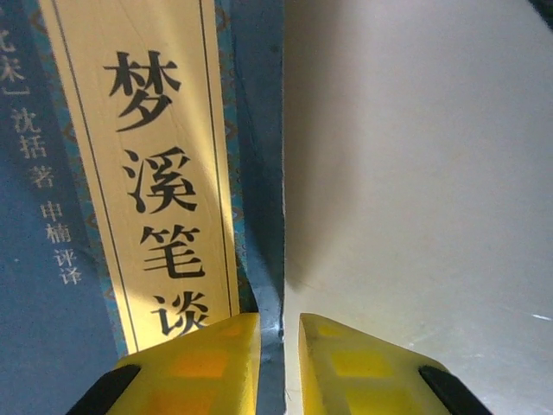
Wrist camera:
When you look at this photo, can you tell me which of the two, the spot at pixel (233, 250) or the spot at pixel (473, 24), is positioned farther away from the camera that took it? Answer: spot at pixel (233, 250)
Which object lies further away from the lens, the spot at pixel (249, 265) or the spot at pixel (418, 370)? Answer: spot at pixel (249, 265)
Which is farther out, the spot at pixel (263, 391) or the spot at pixel (508, 116)? Answer: spot at pixel (263, 391)
